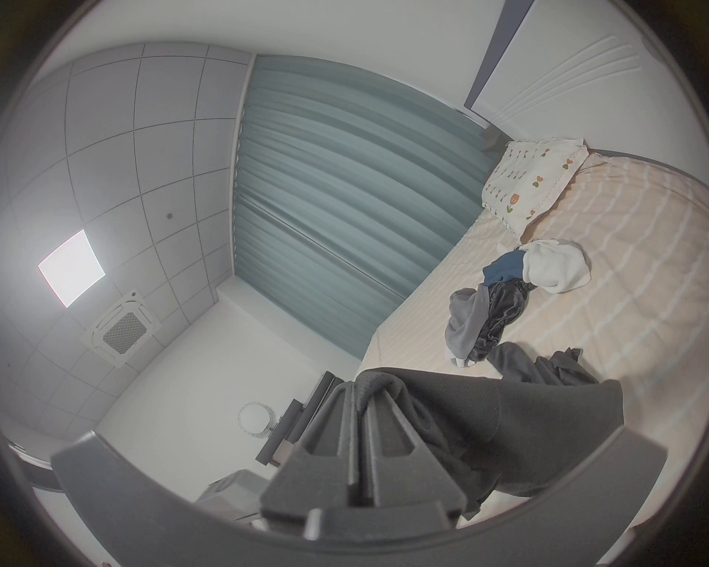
1. Work out how far the spot at pixel (346, 339) is from the camera's viewpoint.
1. 4.6 ft
2. 9.8 ft
3. 6.7 ft
2
2. What depth would a depth sensor at the camera report for the spot at pixel (458, 262)?
1. 7.0 ft
2. 14.3 ft
3. 3.5 ft
3
3. depth of the spot at pixel (290, 433)
1. 3.3 ft
2. 13.9 ft
3. 1.6 ft
4. 6.8 ft
4
4. Camera-to-spot at pixel (236, 181) range?
1. 6.7 ft
2. 12.1 ft
3. 3.8 ft
4. 21.7 ft
1
5. Could you estimate how much farther the spot at pixel (439, 198) is from the camera than the spot at pixel (448, 338)?
1. 2.8 ft
2. 1.8 ft
1
